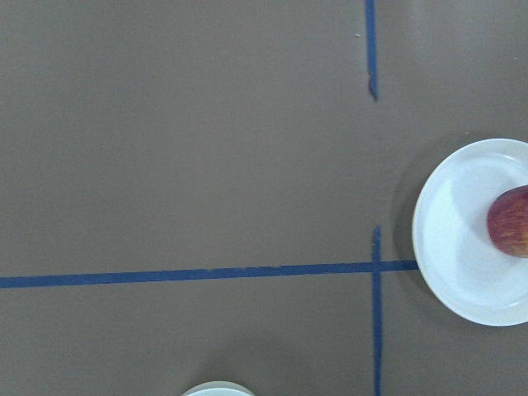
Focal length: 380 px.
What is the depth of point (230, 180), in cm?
35.4
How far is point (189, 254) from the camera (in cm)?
35.1
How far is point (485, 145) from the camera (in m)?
0.36
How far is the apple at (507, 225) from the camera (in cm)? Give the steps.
True size ≈ 5.8 cm
Edges: (507, 191), (507, 253)
Apparent size = 253 − 191 = 62 px
Depth = focal length × true size / apparent size = 380 × 5.8 / 62 = 35.5 cm
